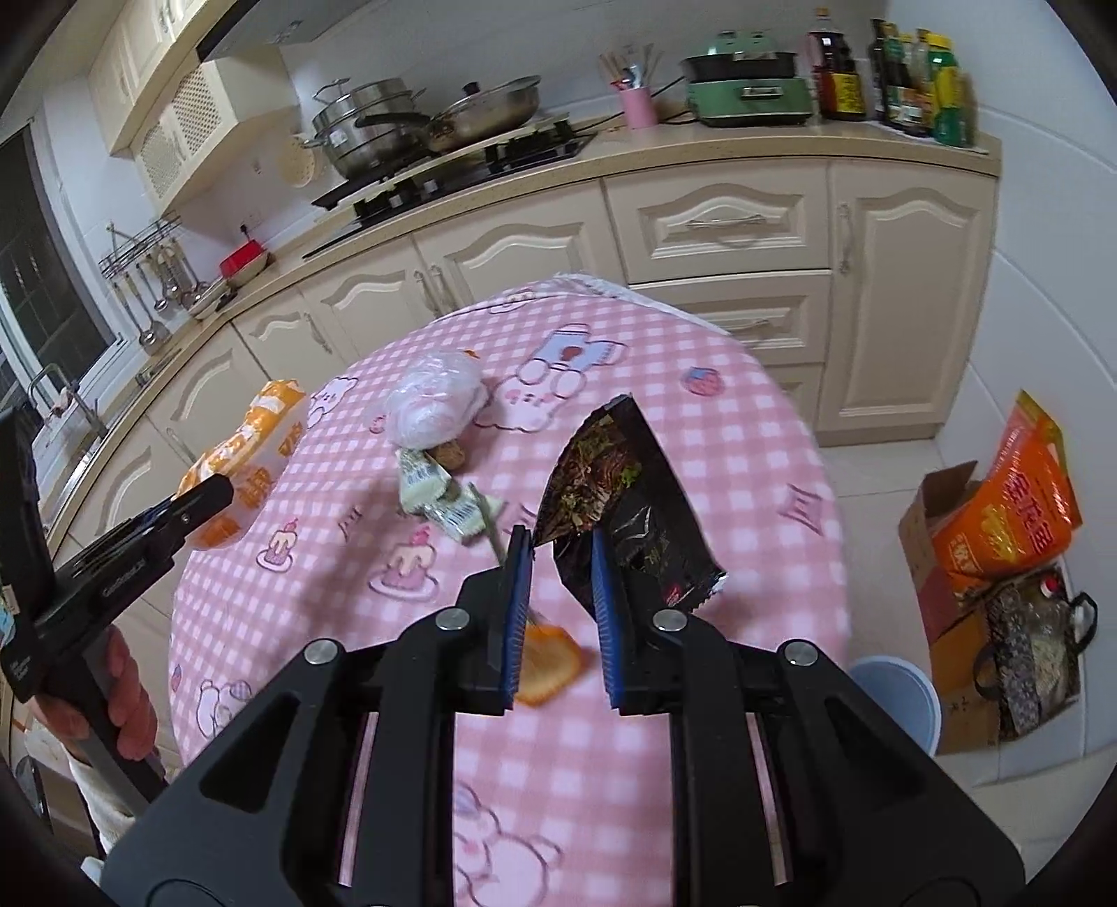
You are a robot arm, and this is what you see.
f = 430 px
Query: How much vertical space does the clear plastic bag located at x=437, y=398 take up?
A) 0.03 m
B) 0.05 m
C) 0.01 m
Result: B
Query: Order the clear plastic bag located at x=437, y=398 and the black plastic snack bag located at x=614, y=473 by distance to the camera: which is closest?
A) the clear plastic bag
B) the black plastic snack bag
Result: B
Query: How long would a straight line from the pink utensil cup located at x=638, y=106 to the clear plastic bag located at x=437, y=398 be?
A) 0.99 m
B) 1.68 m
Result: A
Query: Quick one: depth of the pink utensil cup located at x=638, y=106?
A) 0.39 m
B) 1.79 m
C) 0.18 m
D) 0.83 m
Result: D
